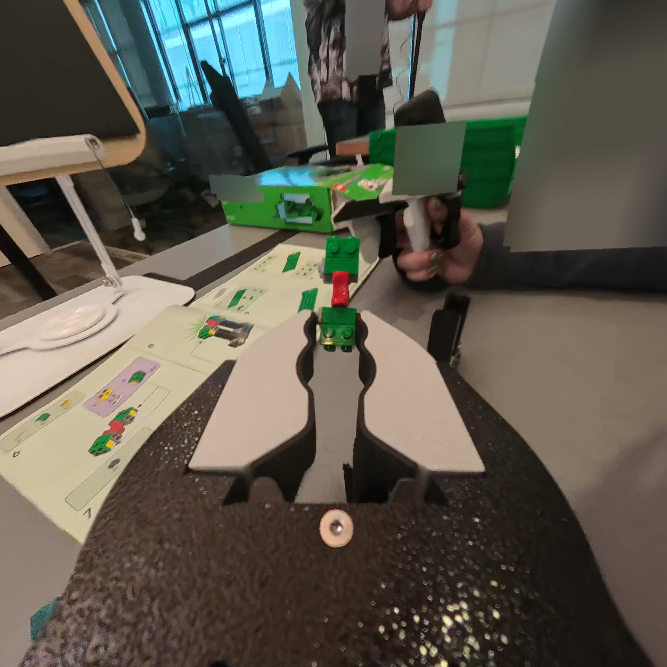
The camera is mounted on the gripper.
Q: Give me the direct distance from the spot at pixel (626,385) to the bench at (541,378). I need it in meters. Return JSON.
A: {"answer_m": 0.05}
Q: Give me the direct distance from the spot at pixel (522,50) to the spot at pixel (15,65). I need it in meters. Return JSON.
A: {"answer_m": 4.27}
Q: Give me the direct distance from the spot at pixel (420,509) to the spot at pixel (512,520). I need it in meters. Return JSON.
A: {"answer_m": 0.02}
Q: Give me the direct distance from the spot at pixel (103,356) to the spot at pixel (272,474). I need it in meters. Return JSON.
A: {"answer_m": 0.30}
